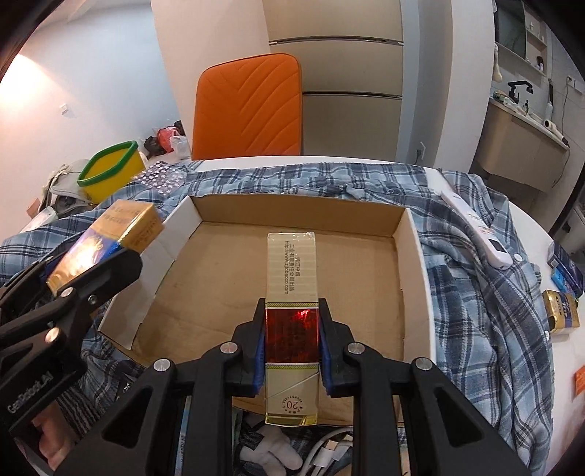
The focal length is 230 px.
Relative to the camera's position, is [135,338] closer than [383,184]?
Yes

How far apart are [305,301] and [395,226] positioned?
0.504 feet

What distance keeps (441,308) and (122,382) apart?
289mm

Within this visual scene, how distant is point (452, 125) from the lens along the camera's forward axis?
742 millimetres

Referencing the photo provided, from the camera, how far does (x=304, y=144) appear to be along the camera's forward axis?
953 millimetres

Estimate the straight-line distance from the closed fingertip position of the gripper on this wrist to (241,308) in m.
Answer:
0.072

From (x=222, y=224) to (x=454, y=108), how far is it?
1.102m

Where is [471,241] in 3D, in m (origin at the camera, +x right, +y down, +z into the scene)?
(0.185, -0.006, 0.177)

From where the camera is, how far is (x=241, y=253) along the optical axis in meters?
0.224

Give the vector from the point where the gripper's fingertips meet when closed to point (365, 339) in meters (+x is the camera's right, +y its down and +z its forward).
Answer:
(0.055, 0.035, 0.026)

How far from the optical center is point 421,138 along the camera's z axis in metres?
1.060

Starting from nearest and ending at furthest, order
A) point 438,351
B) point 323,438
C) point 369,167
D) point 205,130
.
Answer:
point 323,438 < point 438,351 < point 369,167 < point 205,130

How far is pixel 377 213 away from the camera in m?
0.206

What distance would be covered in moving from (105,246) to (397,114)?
101.4cm

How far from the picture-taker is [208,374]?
0.062 meters

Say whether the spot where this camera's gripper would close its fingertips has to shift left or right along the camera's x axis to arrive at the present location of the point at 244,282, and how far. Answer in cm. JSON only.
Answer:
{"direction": "left", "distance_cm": 4.5}

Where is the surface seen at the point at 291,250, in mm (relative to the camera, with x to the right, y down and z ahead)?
(0, 2, 105)

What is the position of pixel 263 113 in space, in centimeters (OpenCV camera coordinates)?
(-6.8, -31.3, 45.8)

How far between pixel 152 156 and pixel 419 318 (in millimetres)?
3135

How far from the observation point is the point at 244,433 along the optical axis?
10.3 centimetres

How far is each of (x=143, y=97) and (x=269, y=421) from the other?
3343 millimetres

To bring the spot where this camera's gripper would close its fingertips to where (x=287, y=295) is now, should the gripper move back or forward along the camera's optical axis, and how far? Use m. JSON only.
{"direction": "back", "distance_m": 0.029}

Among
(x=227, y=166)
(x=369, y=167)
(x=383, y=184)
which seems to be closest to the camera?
(x=383, y=184)

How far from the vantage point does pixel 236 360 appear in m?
0.074

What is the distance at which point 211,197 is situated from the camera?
23.7cm

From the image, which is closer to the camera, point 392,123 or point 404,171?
point 404,171
